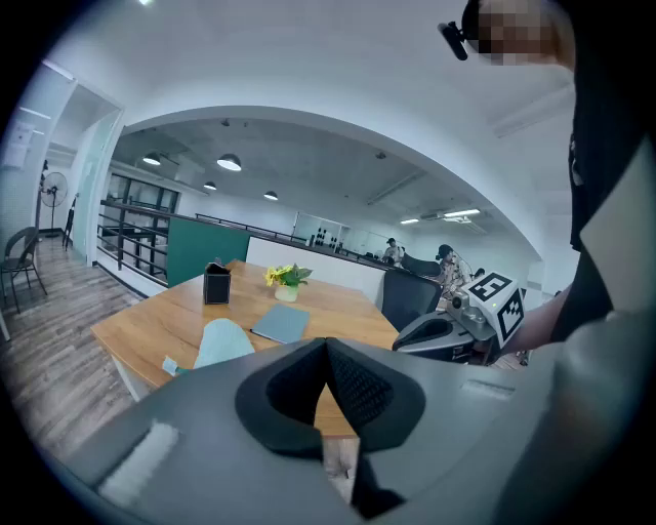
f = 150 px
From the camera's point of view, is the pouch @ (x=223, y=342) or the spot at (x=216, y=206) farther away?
The spot at (x=216, y=206) is the more distant one.

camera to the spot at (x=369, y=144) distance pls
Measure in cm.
127.2 cm, roughly.

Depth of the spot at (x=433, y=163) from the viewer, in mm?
The depth is 1212 mm.

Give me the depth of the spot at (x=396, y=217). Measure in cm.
Its depth is about 529.9 cm.

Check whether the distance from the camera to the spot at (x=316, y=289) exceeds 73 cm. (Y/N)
Y

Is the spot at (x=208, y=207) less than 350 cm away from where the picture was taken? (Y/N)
N

